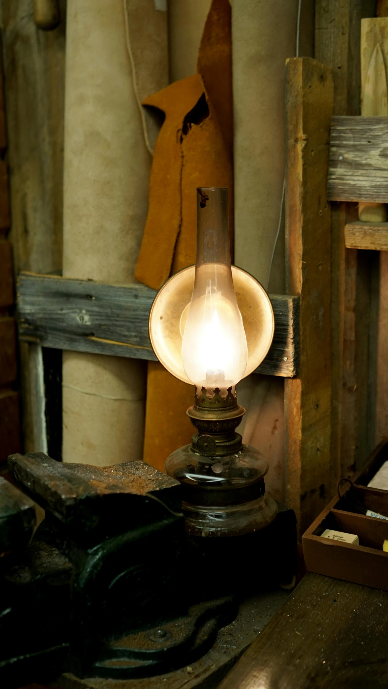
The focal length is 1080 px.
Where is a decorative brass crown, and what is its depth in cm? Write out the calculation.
Position in the image: (214, 400)
Opposite edges: (194, 399), (236, 402)
Size in the image = √((236 - 194)² + (402 - 399)²) = 42 px
Actual size ≈ 5.1 cm
Distance = focal length · actual size / size in the image = 1080 · 5.1 / 42 = 131.1 cm
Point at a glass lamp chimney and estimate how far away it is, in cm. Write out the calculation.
Position in the image: (214, 302)
Opposite edges: (212, 186), (214, 388)
Size in the image = √((214 - 212)² + (388 - 186)²) = 202 px
Actual size ≈ 24.2 cm
Distance = focal length · actual size / size in the image = 1080 · 24.2 / 202 = 129.4 cm
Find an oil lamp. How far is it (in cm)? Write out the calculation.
Position in the image: (215, 360)
Opposite edges: (204, 189), (223, 534)
Size in the image = √((223 - 204)² + (534 - 189)²) = 346 px
Actual size ≈ 41.4 cm
Distance = focal length · actual size / size in the image = 1080 · 41.4 / 346 = 129.2 cm
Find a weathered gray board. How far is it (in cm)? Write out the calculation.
Position in the image: (123, 320)
Opposite edges: (17, 306), (298, 341)
Size in the image = √((298 - 17)² + (341 - 306)²) = 283 px
Actual size ≈ 42.4 cm
Distance = focal length · actual size / size in the image = 1080 · 42.4 / 283 = 161.8 cm
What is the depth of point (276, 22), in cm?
142.2
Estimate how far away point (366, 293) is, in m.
1.55
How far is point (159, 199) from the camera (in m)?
1.55
